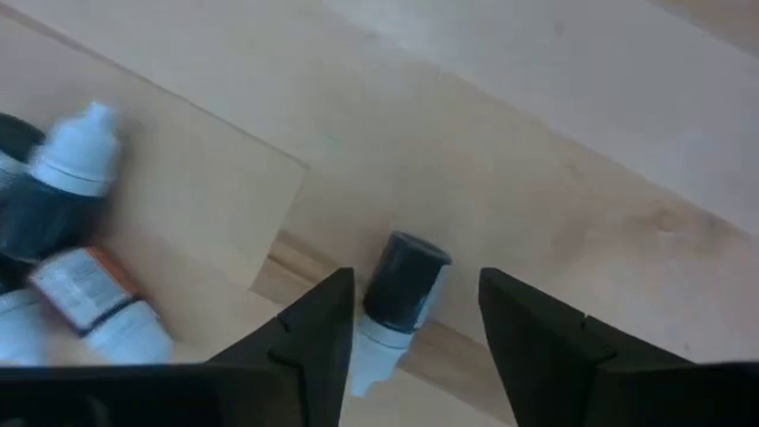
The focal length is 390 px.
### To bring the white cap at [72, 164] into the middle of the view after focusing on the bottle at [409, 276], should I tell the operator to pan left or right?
left

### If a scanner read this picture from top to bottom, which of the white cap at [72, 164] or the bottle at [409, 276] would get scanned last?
the bottle

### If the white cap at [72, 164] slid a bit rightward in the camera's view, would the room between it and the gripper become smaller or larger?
smaller

